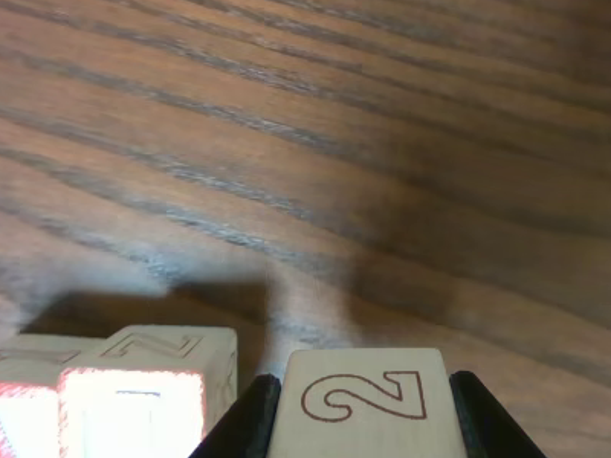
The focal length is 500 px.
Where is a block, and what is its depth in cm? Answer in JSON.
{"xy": [367, 441], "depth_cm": 7.3}
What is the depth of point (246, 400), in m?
0.084
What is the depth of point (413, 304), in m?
0.130
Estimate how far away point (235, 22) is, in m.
0.122
